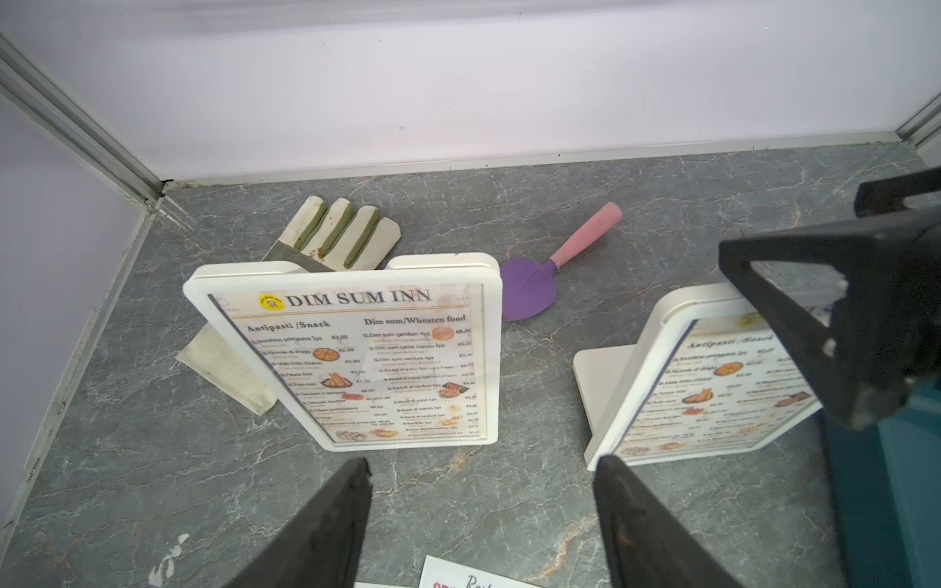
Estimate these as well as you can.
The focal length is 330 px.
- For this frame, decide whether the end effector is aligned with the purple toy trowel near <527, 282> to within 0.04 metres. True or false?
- false
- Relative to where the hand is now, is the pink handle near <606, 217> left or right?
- Looks like right.
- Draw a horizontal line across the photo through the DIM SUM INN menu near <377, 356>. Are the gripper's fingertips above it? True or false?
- False.
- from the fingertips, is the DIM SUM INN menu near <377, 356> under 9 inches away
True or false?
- true
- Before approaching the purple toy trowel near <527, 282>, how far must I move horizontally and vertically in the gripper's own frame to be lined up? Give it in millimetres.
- Shift 65 millimetres to the right and 87 millimetres down.
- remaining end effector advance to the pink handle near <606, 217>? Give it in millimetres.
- 338 millimetres ahead.
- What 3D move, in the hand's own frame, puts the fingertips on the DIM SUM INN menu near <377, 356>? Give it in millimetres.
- The TCP reaches the DIM SUM INN menu near <377, 356> after a tool-frame translation of 64 millimetres to the left, 47 millimetres down and 114 millimetres forward.
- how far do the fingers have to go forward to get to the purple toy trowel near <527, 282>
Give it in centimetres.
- The purple toy trowel near <527, 282>: 30.1 centimetres.
